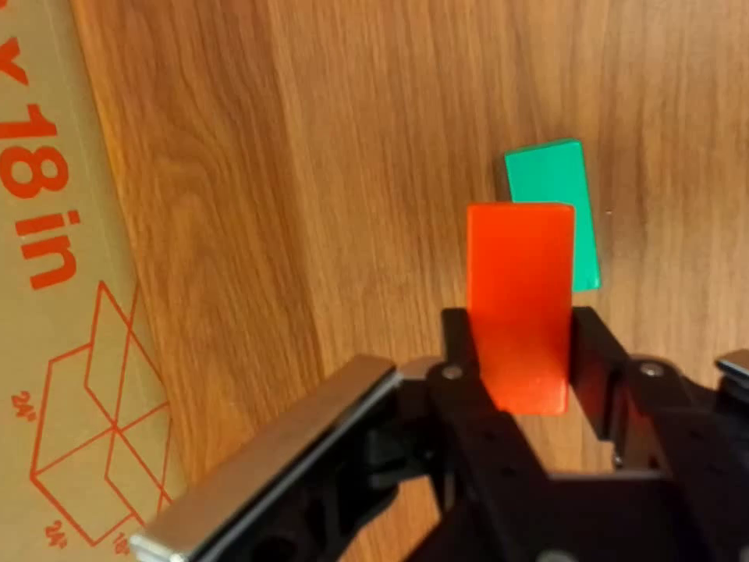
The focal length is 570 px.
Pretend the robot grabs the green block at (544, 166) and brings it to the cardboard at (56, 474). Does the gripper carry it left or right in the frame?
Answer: left
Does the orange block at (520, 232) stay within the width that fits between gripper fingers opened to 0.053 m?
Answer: Yes
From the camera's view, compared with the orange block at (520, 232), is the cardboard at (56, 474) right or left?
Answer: left
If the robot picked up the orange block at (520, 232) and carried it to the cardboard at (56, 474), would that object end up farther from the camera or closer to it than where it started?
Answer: farther
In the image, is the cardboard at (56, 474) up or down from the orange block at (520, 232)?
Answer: down
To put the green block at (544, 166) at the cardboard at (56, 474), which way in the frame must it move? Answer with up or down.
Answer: down
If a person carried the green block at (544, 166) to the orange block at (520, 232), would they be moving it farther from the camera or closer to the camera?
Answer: closer
